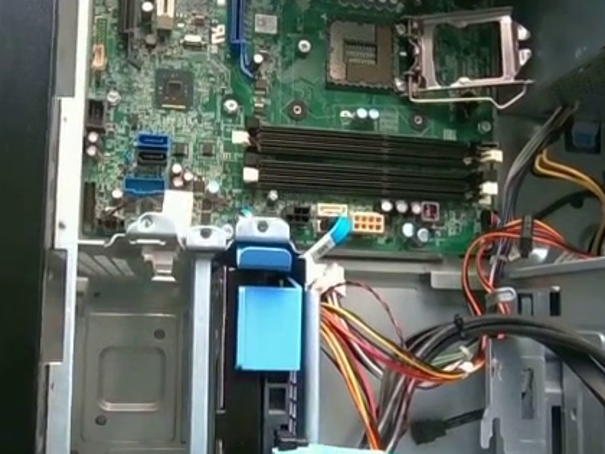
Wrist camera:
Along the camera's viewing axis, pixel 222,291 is 0.180 metres out.
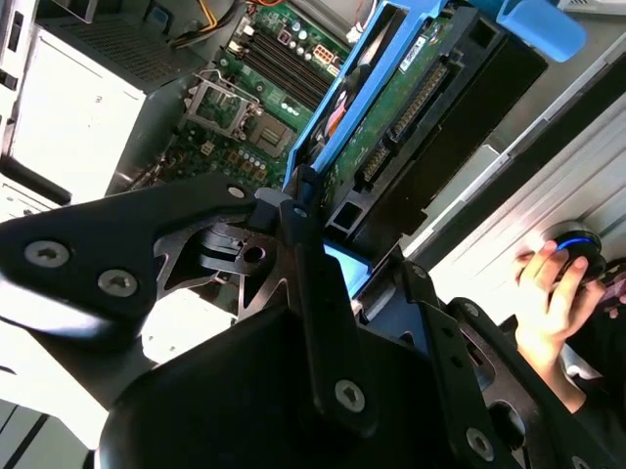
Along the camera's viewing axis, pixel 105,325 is 0.063 metres out.
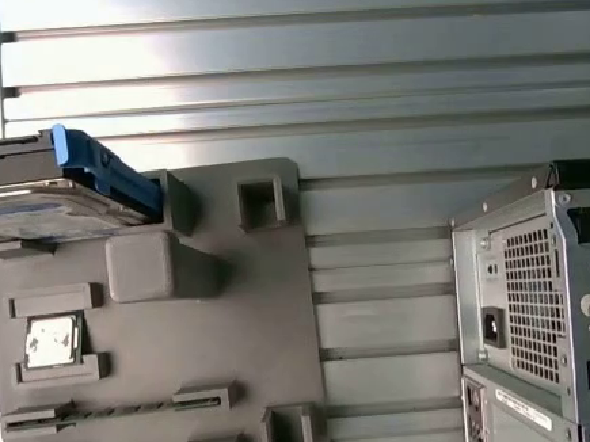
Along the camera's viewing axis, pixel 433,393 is 0.357 metres out.
